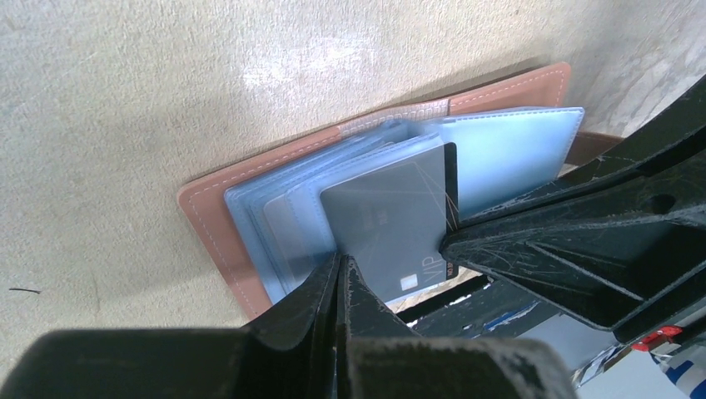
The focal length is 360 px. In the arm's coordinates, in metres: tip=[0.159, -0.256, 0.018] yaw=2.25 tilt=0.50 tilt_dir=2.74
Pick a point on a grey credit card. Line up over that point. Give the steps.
Grey credit card: at (390, 208)
Where the gripper would land: (325, 239)
Gap right in the image ≈ 0.024 m
Gap up in the image ≈ 0.020 m
Image right, in the arm's axes = (cos(yaw), sin(yaw)) = (cos(2.25), sin(2.25)) = (-0.628, 0.778)
Image up, in the arm's axes = (-sin(yaw), cos(yaw)) = (-0.778, -0.628)
Move = gap right · image right + gap up · image up = 0.024 · (-0.628, 0.778) + 0.020 · (-0.778, -0.628) = (-0.031, 0.006) m
Goal = tip + move = (0.159, -0.256) + (-0.031, 0.006) = (0.128, -0.250) m
Length of the move = √((-0.031)² + 0.006²) = 0.032 m
Already lined up (within 0.02 m)? 0.032 ≥ 0.02, so no
